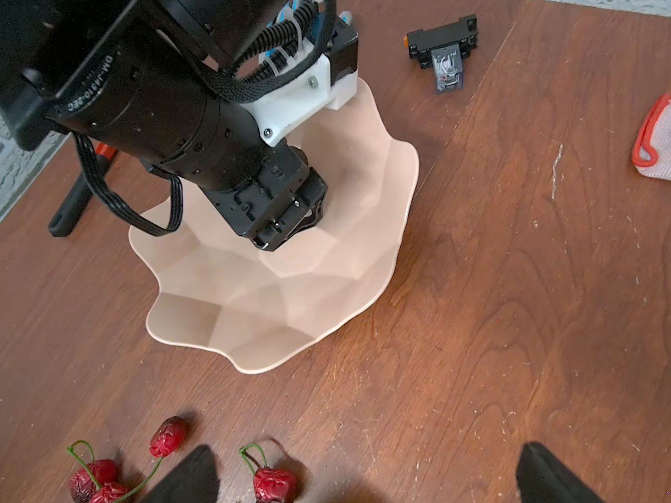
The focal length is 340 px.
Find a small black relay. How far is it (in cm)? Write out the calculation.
Position in the image: (441, 47)
Edge pixels: (439, 26), (458, 88)
Size in the image = √((458 - 439)² + (88 - 26)²) = 65 px
True size ≈ 6.5 cm
Depth = focal length · true size / size in the image = 340 · 6.5 / 65 = 34.0 cm
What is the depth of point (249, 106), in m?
0.212
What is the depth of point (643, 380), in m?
0.230
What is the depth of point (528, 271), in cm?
27.2
